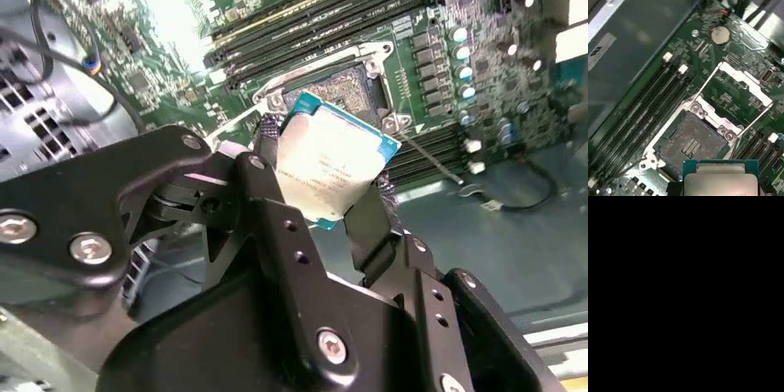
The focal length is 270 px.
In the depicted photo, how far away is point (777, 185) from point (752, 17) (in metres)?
0.187

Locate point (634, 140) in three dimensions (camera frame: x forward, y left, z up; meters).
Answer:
(0.289, 0.055, -0.046)

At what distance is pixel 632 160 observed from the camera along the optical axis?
28.9 centimetres

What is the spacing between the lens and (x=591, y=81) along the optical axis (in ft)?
0.677

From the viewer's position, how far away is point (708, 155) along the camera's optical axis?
27.7 cm

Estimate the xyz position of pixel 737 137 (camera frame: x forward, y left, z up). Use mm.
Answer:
(276, -54, -41)

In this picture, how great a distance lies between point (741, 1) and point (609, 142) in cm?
21.4

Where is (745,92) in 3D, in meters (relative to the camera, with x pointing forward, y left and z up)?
(0.281, -0.063, 0.006)

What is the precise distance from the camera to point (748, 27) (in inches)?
11.17

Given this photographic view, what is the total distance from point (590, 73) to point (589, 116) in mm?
74

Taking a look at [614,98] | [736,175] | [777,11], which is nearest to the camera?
[736,175]

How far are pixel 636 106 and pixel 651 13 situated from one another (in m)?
0.113

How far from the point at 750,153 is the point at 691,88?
0.092 meters

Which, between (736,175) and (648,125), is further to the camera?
(648,125)

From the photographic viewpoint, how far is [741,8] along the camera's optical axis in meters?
0.294

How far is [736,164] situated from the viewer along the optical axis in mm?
166

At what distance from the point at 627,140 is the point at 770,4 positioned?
0.221 metres

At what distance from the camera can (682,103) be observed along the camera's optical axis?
0.922 feet

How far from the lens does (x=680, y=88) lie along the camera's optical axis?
282 millimetres

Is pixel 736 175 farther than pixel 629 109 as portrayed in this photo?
No

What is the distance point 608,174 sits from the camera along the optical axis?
289 millimetres

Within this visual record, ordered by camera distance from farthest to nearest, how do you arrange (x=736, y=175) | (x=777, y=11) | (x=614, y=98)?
1. (x=777, y=11)
2. (x=614, y=98)
3. (x=736, y=175)

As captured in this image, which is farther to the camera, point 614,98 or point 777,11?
point 777,11
